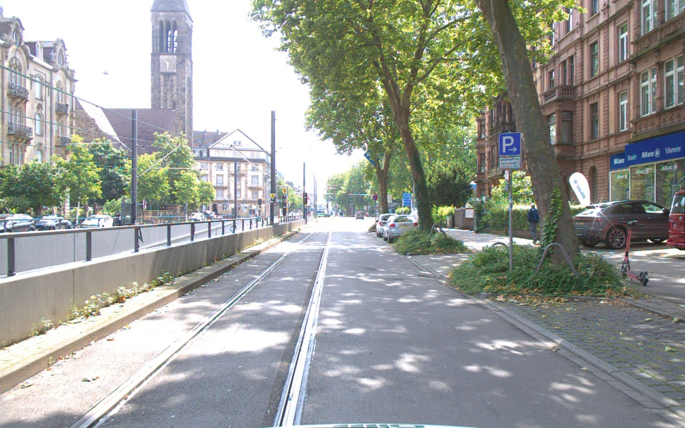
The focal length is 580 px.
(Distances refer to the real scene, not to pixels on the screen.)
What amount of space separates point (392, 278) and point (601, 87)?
26.6 m

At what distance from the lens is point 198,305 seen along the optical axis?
9.75m

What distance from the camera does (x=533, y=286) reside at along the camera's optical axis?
10401 millimetres

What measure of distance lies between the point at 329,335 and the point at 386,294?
3900 millimetres

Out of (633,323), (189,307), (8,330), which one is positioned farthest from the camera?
(189,307)

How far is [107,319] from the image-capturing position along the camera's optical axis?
7.64m

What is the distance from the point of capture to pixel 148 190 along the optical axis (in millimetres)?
61783

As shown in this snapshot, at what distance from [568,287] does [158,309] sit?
7.00 metres

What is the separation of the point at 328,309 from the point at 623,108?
29.3 m

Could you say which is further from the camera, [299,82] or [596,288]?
[299,82]

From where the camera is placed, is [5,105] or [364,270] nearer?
[364,270]

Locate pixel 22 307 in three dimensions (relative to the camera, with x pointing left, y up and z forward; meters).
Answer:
(3.48, -0.99, 6.15)

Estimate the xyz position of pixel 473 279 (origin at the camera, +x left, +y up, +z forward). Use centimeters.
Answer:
(-259, -135, 1189)

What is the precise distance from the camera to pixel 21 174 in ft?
156

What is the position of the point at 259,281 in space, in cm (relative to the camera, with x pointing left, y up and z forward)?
(204, -156, 1328)

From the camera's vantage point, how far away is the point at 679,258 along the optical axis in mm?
16299

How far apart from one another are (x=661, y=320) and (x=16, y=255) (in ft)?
26.7

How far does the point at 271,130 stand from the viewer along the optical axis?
109ft

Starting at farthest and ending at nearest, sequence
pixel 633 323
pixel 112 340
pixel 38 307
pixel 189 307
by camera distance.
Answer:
1. pixel 189 307
2. pixel 633 323
3. pixel 112 340
4. pixel 38 307

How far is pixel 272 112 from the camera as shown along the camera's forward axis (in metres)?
33.2

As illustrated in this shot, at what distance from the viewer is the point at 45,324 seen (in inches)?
261

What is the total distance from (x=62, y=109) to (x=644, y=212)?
61.7 metres

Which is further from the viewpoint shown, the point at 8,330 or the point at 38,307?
the point at 38,307
